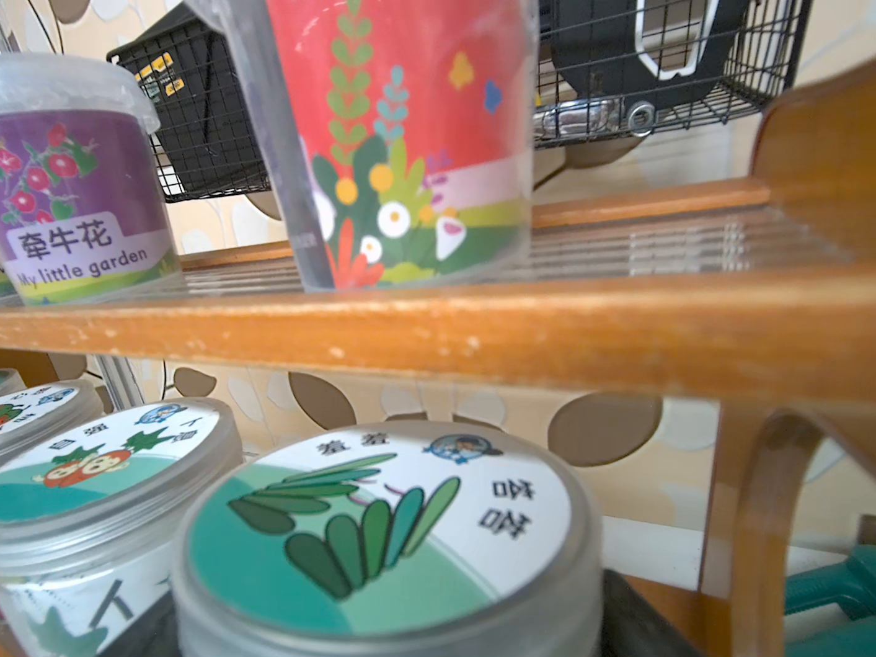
**What move in the plane normal to the approach direction makes the tool tip face the green-lidded seed container @ x=377, y=522 head-on?**
0.2 cm left / 3.3 cm up

